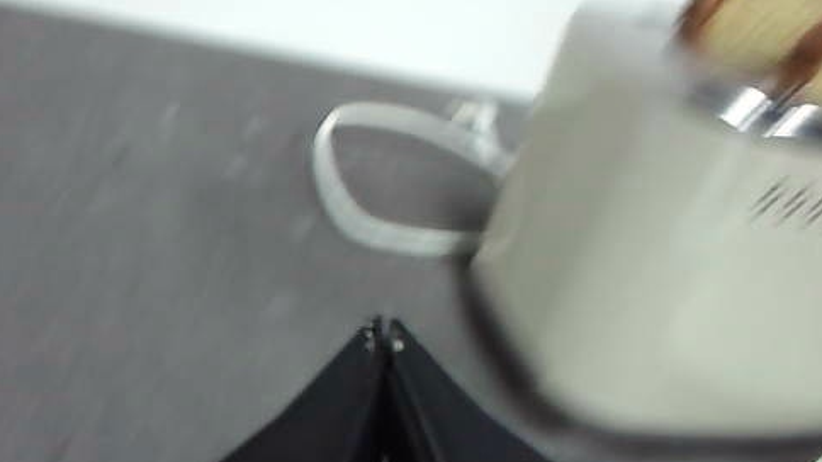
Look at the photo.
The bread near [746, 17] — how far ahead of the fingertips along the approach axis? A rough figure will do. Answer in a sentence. Only counting the approach direction, the bread near [746, 17] is forward of the fingertip plane by 0.29 m.
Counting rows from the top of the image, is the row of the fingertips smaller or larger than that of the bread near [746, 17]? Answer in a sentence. The row number is larger for the fingertips.
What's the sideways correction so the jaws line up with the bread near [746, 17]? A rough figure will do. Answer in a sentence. The sideways correction needed to align the end effector with the bread near [746, 17] is 0.19 m right.
